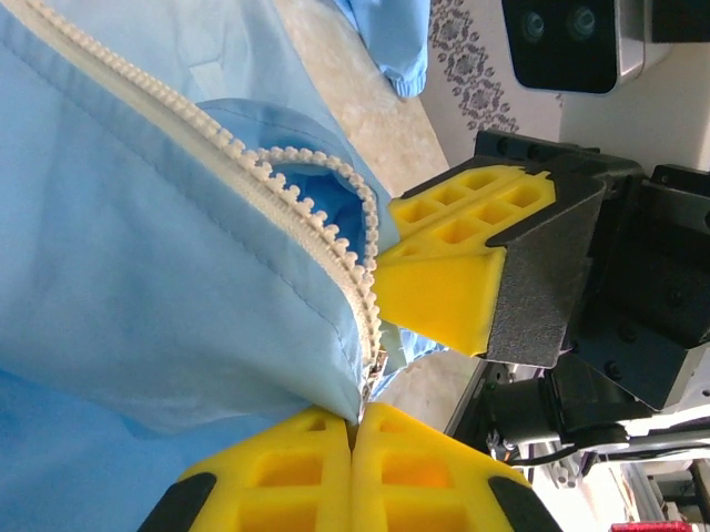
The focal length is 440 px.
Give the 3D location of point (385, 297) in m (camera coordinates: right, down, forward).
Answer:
(0.011, 0.008, 0.125)

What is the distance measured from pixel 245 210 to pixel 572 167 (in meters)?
0.103

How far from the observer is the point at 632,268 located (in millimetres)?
136

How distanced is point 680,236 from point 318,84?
359 mm

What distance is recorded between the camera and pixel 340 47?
49.2 cm

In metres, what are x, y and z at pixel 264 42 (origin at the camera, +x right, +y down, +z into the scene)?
(-0.061, -0.166, 0.317)

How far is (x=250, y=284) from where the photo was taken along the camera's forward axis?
87 mm

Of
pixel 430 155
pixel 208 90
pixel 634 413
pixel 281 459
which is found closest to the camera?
pixel 281 459

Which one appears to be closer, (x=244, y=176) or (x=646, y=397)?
(x=244, y=176)

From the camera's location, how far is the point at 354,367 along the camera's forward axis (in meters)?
0.087

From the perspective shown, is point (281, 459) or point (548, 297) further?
point (548, 297)

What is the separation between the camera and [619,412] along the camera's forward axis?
36.7 centimetres

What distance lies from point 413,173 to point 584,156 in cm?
41.3

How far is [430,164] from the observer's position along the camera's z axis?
608 mm

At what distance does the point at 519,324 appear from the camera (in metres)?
0.125

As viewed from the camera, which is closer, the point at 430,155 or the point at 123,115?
the point at 123,115

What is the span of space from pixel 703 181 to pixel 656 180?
0.014 metres

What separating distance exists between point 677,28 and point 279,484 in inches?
5.72

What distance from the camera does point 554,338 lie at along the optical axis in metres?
0.135

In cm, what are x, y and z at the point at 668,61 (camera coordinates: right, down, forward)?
(9.2, -6.0, 12.4)

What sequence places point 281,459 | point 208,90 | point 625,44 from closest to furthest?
point 281,459 < point 625,44 < point 208,90

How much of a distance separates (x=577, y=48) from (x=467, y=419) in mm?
375

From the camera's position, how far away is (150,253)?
9.0cm
